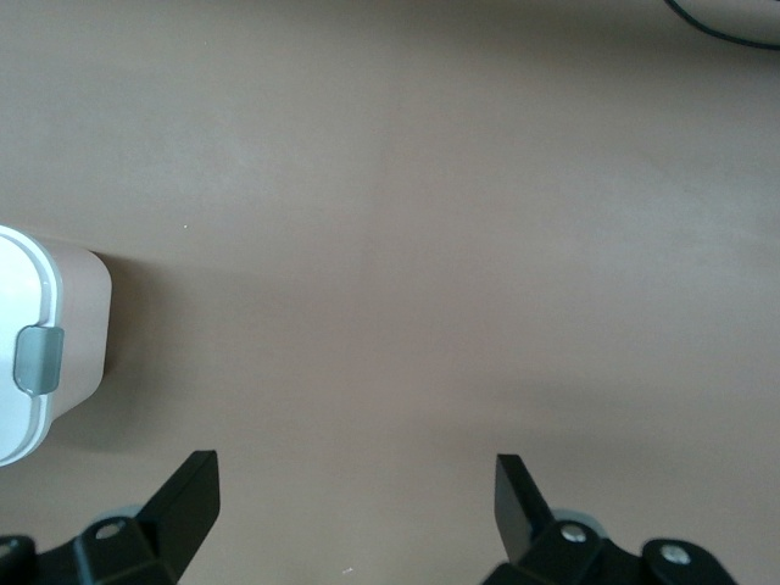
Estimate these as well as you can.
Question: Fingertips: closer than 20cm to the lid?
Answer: No.

